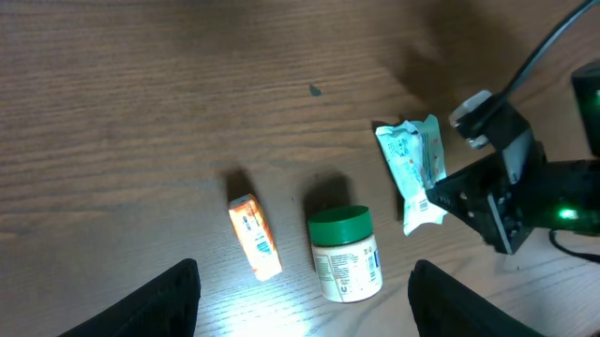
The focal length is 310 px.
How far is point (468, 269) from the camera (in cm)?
41.0
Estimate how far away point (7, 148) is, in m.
0.268
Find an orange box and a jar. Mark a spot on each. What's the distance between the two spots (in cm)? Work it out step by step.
Orange box: pixel (248, 220), depth ≈ 27.6 cm
Jar: pixel (340, 226), depth ≈ 29.0 cm
Offset across the image ≈ 8.5 cm
Depth offset = 29.0 - 27.6 = 1.4 cm
Straight-line distance = sqrt(offset across the image^2 + depth offset^2) = sqrt(8.5^2 + 1.4^2) = 8.6 cm
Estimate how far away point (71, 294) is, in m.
0.284
